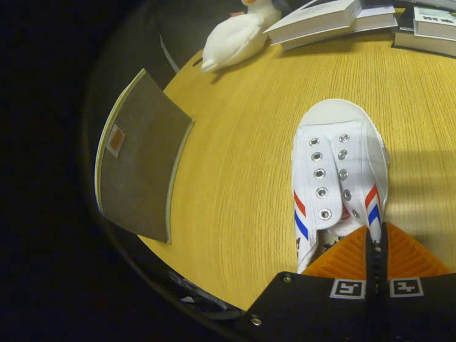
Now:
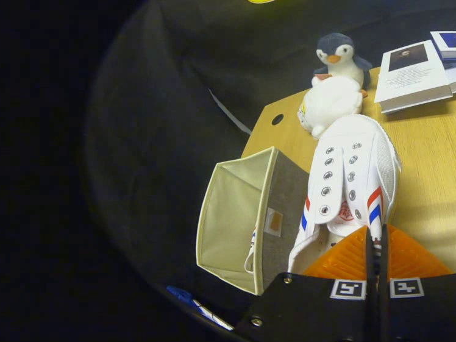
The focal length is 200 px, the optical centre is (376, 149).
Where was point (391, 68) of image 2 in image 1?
[305, 7]
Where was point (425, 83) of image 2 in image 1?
[321, 12]
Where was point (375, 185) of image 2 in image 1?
moved
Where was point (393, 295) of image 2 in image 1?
on the gripper
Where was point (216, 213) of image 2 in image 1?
out of view
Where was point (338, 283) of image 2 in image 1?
on the gripper
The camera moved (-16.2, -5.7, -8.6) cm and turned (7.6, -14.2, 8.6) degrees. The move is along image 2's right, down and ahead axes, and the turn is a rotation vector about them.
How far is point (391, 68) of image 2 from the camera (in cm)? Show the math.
Match in image 1: (305, 7)
Lens distortion: too large to triangulate
Depth by eye ≈ 49.4 cm
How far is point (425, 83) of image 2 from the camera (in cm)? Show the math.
Match in image 1: (321, 12)
Lens distortion: too large to triangulate
Depth by eye ≈ 38.7 cm
